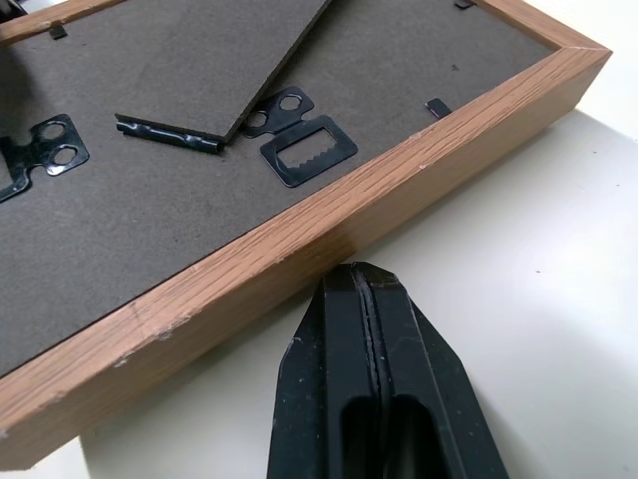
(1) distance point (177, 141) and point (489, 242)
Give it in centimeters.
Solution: About 8.6 cm
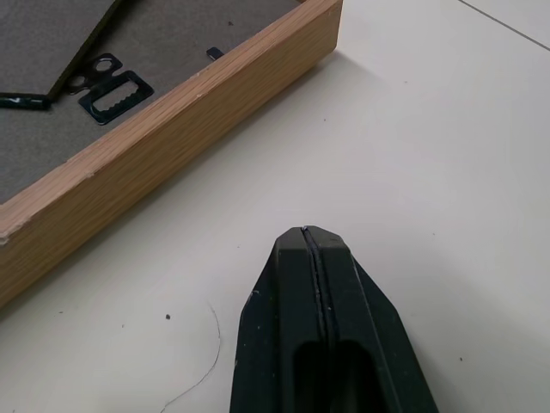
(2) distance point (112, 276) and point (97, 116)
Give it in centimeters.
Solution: About 5.5 cm
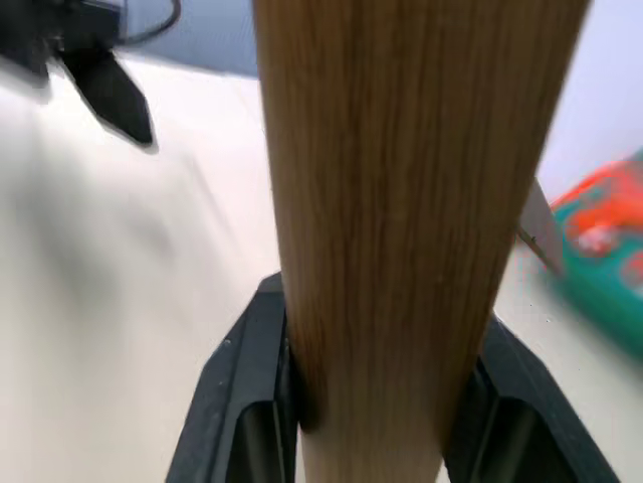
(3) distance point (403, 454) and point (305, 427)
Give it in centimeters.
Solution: About 1.8 cm
